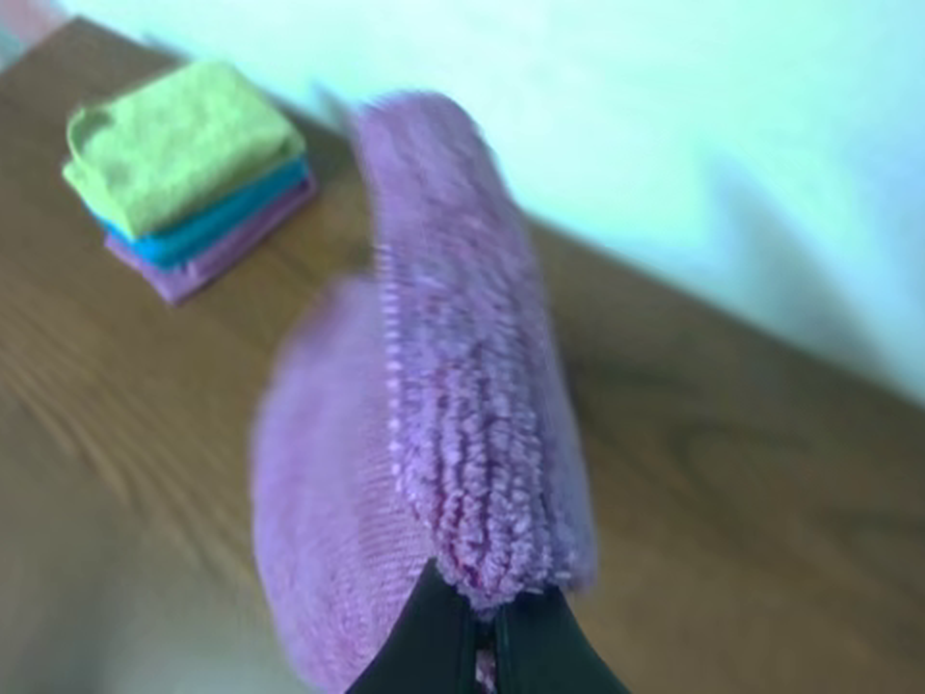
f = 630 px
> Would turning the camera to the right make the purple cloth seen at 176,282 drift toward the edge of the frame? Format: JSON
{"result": "yes"}
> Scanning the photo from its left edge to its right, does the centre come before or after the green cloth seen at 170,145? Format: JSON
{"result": "after"}
